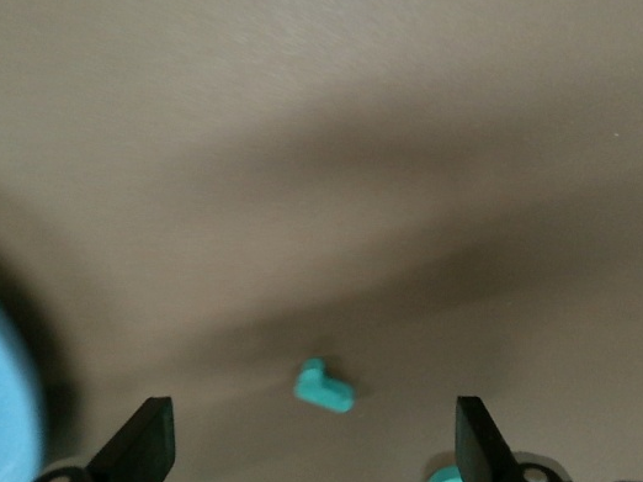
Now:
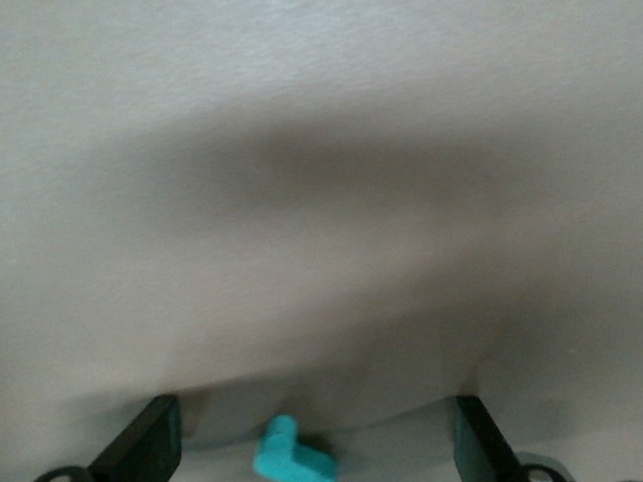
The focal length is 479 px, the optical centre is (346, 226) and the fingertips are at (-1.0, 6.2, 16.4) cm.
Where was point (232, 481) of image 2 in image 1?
[277, 396]
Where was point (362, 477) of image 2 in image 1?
[374, 398]
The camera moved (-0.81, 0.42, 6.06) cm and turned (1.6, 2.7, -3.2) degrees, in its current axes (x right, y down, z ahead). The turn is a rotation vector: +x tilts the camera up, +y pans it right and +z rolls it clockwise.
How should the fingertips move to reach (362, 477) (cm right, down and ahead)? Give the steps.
Same point in image 1: (374, 398)
Lens distortion: small
Without the rotation = (374, 398) rotated by (-1.6, -2.7, 3.2) degrees = (341, 414)
Disparity in y = 414 - 477 = -63 px
Pixels from centre = 414 - 226 = 188 px
Depth = (focal length * move down - pixels from centre * move ahead) / disparity = (479 * 0.42 - 188 * 6.06) / (-63) = (201.18 - 1139.28) / (-63) = -938.1 / (-63) = 14.9 cm
Right of the camera = (x - centre x) * depth / focal length = (362 - 346) * 14.9 / 479 = 0.5 cm
Down from the camera = (y - centre y) * depth / focal length = (477 - 226) * 14.9 / 479 = 7.8 cm
Offset = (right, down, depth) - fingertips = (0.5, 7.8, 14.9) - (-1.0, 6.2, 16.4) = (1.5, 1.6, -1.5) cm
Between the fingers? maybe
